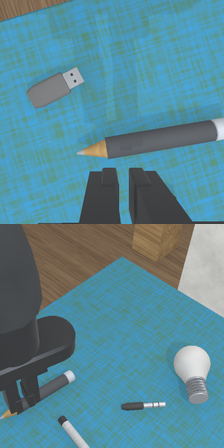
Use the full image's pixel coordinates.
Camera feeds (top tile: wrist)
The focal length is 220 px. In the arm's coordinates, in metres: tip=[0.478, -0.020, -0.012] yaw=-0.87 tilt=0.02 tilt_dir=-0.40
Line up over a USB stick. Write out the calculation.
USB stick: at (54, 87)
Going straight down, the gripper lands at: (116, 166)
Gap right in the image ≈ -0.045 m
Gap up in the image ≈ 0.058 m
Image right, in the arm's axes = (cos(yaw), sin(yaw)) = (cos(-0.87), sin(-0.87)) = (0.645, -0.764)
Image up, in the arm's axes = (-sin(yaw), cos(yaw)) = (0.764, 0.645)
Move = gap right * image right + gap up * image up = -0.045 * (0.645, -0.764) + 0.058 * (0.764, 0.645) = (0.015, 0.072) m
New position = tip + move = (0.478, -0.020) + (0.015, 0.072) = (0.493, 0.052) m
Distance to move = sqrt(0.015^2 + 0.072^2) = 0.074 m
Lined up before the move (within 0.02 m)? 0.074 >= 0.02, so no
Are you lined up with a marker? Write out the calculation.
Marker: at (160, 139)
Going straight down, the gripper lands at: (116, 166)
Gap right in the image ≈ 0.028 m
Gap up in the image ≈ 0.022 m
Image right, in the arm's axes = (cos(yaw), sin(yaw)) = (cos(-0.87), sin(-0.87)) = (0.645, -0.764)
Image up, in the arm's axes = (-sin(yaw), cos(yaw)) = (0.764, 0.645)
Move = gap right * image right + gap up * image up = 0.028 * (0.645, -0.764) + 0.022 * (0.764, 0.645) = (0.035, -0.007) m
New position = tip + move = (0.478, -0.020) + (0.035, -0.007) = (0.513, -0.027) m
Distance to move = sqrt(0.035^2 + (-0.007)^2) = 0.036 m
Lined up (within 0.02 m)? 0.036 >= 0.02, so no
